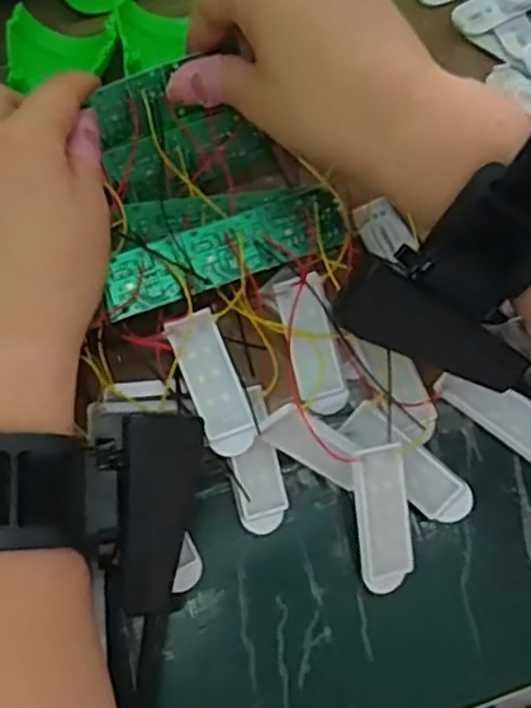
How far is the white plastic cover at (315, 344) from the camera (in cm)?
30.9
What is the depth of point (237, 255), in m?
0.297
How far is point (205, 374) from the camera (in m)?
0.290
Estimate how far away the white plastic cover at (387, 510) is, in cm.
28.5
